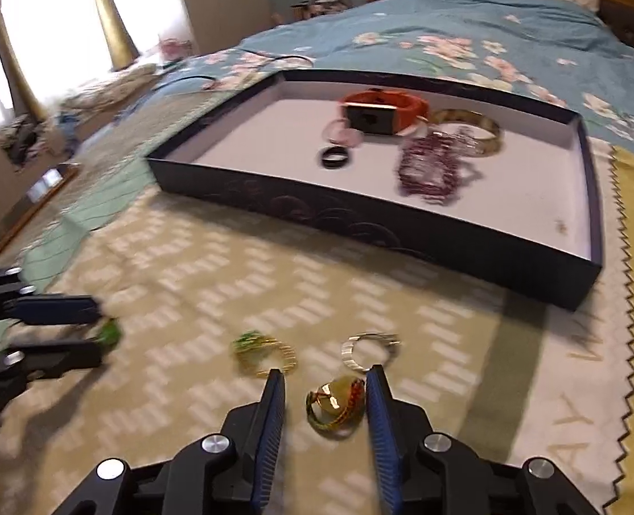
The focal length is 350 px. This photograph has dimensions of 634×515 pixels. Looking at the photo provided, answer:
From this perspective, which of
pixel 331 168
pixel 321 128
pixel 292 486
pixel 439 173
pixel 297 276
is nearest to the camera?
pixel 292 486

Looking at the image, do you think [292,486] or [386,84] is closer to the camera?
[292,486]

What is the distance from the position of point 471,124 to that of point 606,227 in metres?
0.142

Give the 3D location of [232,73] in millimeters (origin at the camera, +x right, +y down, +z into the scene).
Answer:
(-229, -506, 843)

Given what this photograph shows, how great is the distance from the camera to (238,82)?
78.7 cm

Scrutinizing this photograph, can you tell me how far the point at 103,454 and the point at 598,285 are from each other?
0.843 feet

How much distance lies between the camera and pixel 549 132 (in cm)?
23.0

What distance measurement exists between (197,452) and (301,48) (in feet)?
3.802

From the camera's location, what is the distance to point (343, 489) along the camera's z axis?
0.333 feet

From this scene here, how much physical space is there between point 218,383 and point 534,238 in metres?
0.177

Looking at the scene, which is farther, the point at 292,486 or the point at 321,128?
the point at 321,128

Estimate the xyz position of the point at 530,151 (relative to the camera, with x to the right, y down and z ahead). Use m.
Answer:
(0.163, -0.086, 0.225)

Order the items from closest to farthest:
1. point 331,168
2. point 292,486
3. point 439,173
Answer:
point 292,486 < point 439,173 < point 331,168

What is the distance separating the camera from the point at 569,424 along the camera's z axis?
0.098m

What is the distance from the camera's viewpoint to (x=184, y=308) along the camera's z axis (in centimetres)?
17.1

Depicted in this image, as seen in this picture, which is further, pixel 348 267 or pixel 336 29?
pixel 336 29

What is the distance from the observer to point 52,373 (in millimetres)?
125

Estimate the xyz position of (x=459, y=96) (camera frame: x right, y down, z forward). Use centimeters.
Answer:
(12.1, -14.2, 26.2)

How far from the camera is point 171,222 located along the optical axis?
228mm

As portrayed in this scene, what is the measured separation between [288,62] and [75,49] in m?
2.021

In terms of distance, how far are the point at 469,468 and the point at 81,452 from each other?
16.5 centimetres

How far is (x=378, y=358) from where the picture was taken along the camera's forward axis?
136 millimetres

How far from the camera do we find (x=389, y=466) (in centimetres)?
7.3
